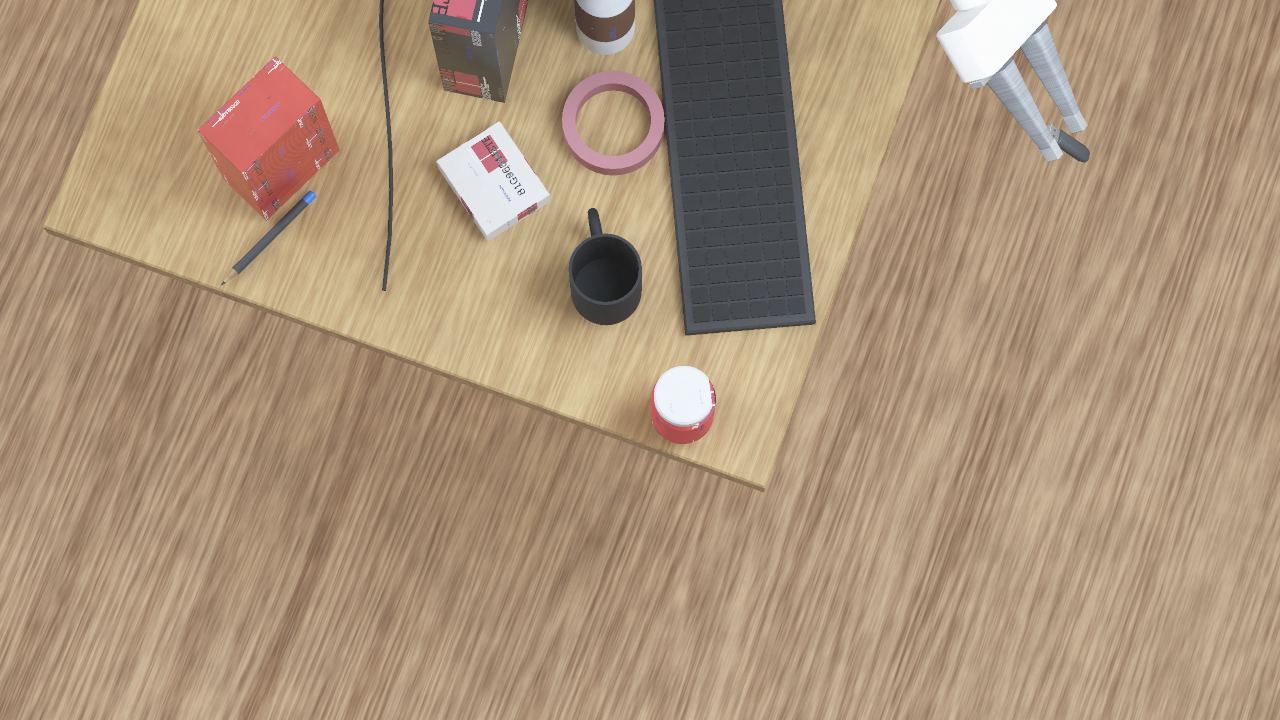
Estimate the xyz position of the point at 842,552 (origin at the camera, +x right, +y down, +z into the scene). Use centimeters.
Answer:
(25.1, 23.9, 341.1)

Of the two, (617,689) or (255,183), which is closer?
(255,183)

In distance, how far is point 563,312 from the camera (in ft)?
8.984

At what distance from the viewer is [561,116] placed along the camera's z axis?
278.0 cm

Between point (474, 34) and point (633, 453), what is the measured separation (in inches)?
37.90

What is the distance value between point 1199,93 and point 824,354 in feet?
1.956

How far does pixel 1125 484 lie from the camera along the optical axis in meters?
3.429

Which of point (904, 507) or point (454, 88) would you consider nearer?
point (454, 88)

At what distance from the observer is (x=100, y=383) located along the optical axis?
3.454 m

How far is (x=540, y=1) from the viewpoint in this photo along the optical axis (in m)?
2.806

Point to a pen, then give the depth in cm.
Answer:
(270, 236), 274.4 cm

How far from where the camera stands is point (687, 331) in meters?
2.721

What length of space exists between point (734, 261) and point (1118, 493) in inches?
35.34

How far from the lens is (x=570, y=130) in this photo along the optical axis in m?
2.752

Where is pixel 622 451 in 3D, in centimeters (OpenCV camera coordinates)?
(-2.2, 11.4, 343.7)

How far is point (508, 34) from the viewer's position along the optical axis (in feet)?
8.820

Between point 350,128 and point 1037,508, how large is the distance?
110.1 centimetres

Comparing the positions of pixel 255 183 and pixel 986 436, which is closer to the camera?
pixel 255 183

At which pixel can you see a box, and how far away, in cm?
[270,138], 259.5 cm
